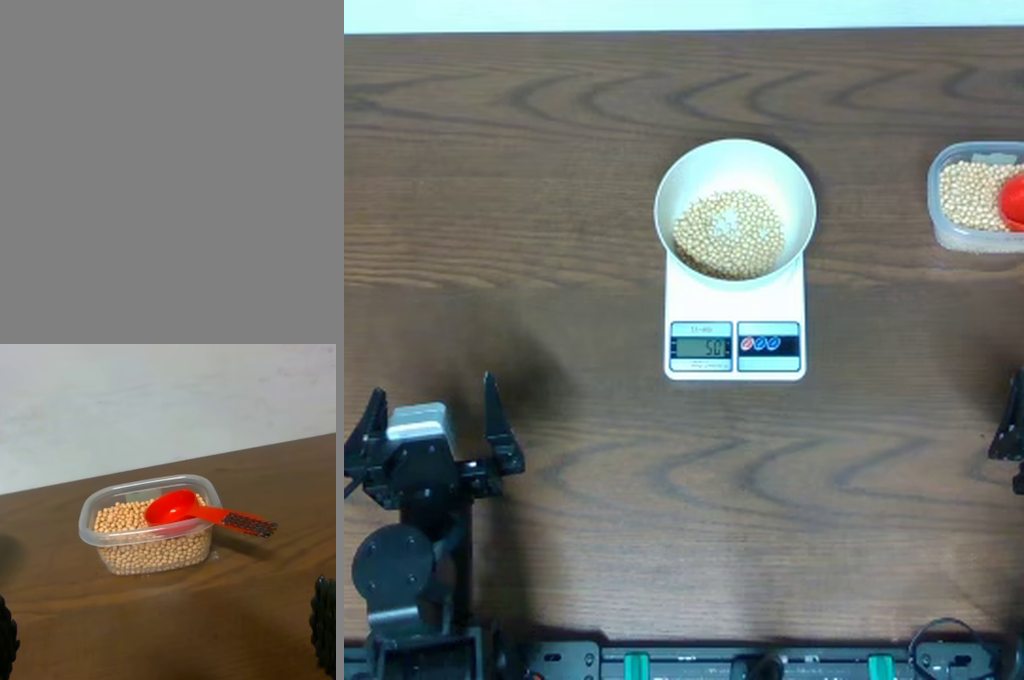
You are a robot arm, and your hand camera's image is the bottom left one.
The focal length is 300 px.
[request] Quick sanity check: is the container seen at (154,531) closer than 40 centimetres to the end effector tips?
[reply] yes
